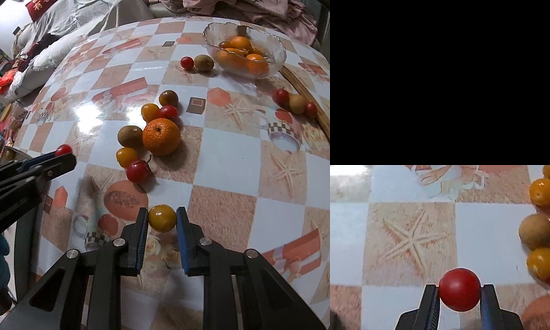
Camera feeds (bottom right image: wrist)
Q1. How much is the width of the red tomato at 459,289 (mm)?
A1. 20 millimeters

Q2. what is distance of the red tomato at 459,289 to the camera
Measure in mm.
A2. 110 millimeters

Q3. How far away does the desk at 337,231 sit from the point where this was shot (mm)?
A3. 166 millimeters

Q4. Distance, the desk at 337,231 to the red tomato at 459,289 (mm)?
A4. 110 millimeters

